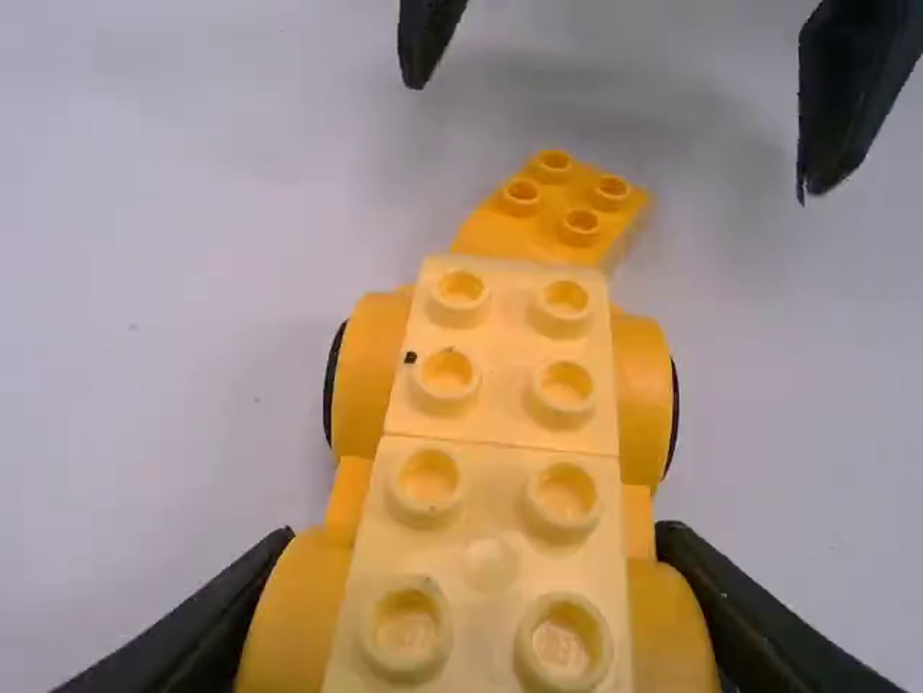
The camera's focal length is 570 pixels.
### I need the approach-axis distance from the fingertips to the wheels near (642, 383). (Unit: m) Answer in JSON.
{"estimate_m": 0.007}

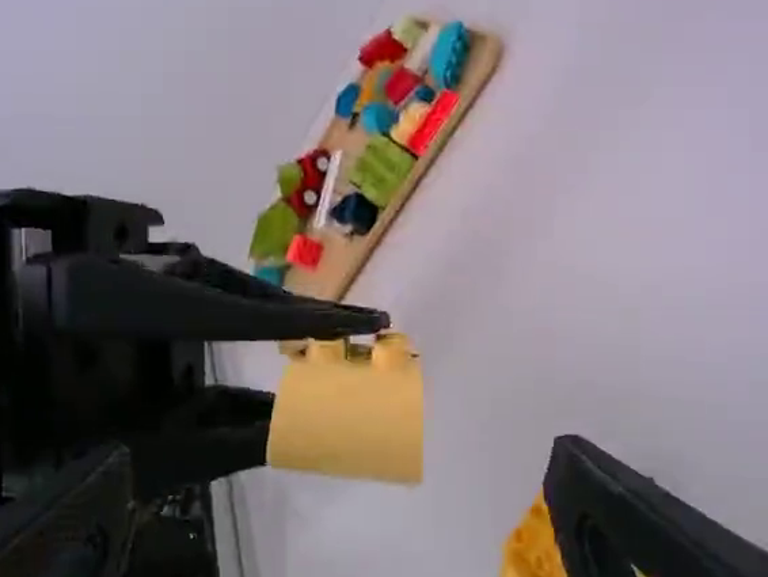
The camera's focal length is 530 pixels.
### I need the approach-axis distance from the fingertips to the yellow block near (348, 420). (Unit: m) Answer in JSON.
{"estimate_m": 0.017}

